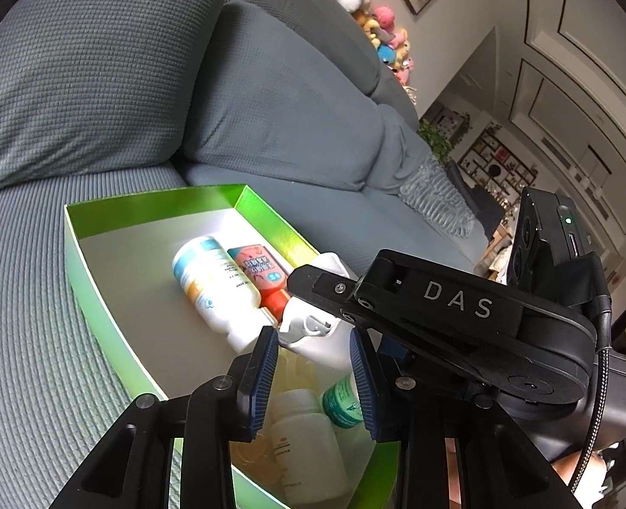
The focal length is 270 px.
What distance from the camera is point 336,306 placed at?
0.371ft

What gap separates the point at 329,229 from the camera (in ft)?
1.725

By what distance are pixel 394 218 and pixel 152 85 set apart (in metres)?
0.873

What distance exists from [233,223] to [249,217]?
2.2 centimetres

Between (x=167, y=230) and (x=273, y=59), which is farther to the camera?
(x=273, y=59)

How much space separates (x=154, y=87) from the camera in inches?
9.77

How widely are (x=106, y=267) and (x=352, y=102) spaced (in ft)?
2.287

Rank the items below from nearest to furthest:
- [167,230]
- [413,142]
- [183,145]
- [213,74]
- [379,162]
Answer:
[167,230] → [213,74] → [183,145] → [379,162] → [413,142]

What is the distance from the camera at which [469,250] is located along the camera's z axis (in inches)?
48.07

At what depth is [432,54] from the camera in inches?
47.15

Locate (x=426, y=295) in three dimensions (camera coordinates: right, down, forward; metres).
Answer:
(0.032, 0.012, 0.071)

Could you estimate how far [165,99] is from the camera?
0.277 meters

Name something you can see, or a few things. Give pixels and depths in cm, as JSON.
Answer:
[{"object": "green box", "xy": [103, 314], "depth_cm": 10.1}, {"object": "plant", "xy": [439, 138], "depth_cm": 173.9}, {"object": "orange bottle", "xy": [261, 271], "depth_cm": 25.0}]

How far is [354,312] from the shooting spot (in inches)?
3.97

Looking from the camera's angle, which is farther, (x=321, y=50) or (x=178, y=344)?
(x=321, y=50)

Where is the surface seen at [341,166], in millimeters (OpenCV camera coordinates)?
(81, -251, 724)

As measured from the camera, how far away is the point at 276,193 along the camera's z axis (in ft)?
1.685

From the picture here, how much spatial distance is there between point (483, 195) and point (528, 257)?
3034 millimetres
